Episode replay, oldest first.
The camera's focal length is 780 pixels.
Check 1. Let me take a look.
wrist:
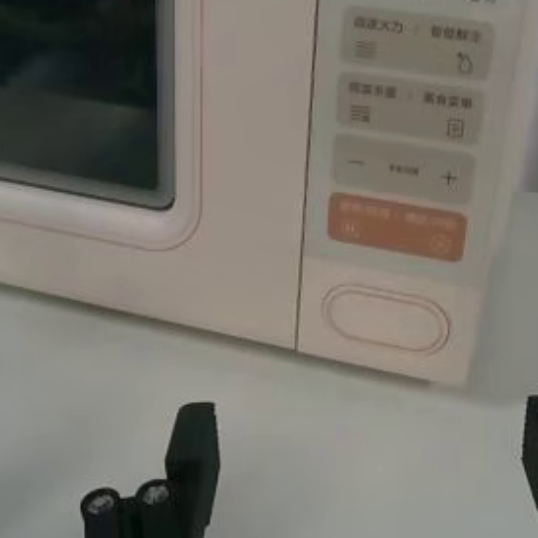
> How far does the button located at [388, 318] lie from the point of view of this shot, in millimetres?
343 millimeters
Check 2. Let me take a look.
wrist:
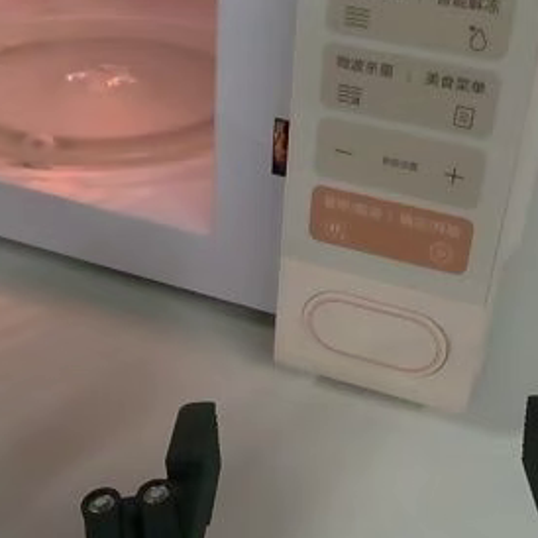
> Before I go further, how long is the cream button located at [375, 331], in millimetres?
57 millimeters
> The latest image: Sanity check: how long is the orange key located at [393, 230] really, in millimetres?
58 millimeters
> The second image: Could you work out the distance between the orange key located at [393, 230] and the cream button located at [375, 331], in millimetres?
45 millimeters
